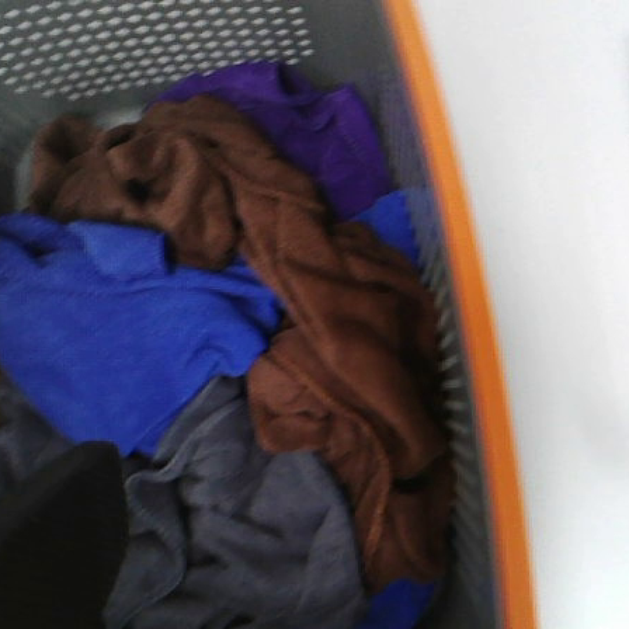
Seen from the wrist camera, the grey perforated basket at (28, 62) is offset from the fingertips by one hundred eighty-three millimetres to the left.
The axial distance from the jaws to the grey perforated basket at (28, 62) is two hundred eighty-nine millimetres.
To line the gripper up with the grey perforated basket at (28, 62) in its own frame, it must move sixty-two millimetres up.
